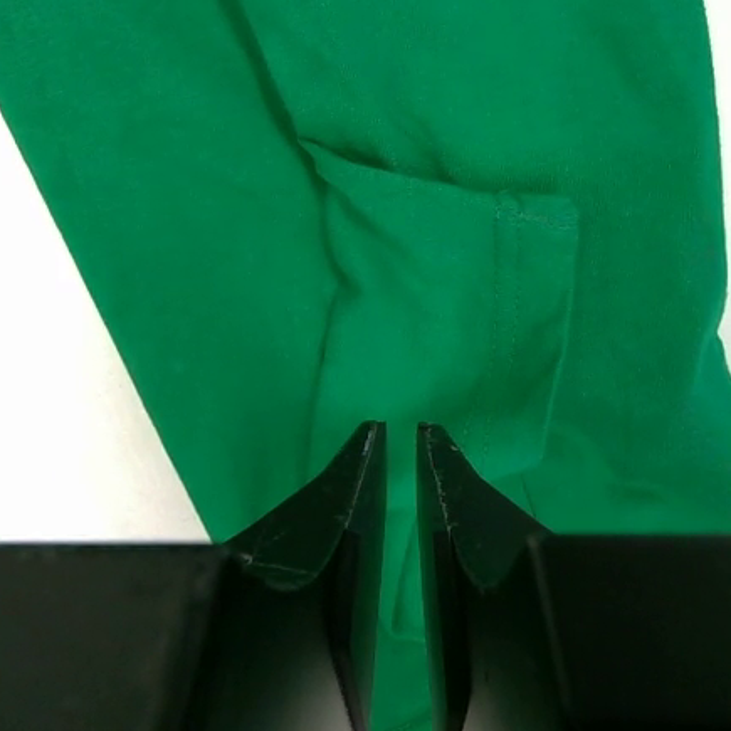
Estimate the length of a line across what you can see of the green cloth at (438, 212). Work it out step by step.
Real span ~ 18.8 cm
Endpoints: (127, 366), (711, 79)
Span in the image = sqrt((711 - 127)**2 + (366 - 79)**2) = 651 px
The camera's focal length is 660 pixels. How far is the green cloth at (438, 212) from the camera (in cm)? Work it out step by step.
Depth = focal length * real span / span in the image = 660 * 18.8 / 651 = 19.1 cm
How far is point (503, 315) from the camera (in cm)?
19.8
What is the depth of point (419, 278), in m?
0.193
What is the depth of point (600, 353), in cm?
20.5
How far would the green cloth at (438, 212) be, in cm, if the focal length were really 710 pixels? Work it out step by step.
Depth = focal length * real span / span in the image = 710 * 18.8 / 651 = 20.5 cm
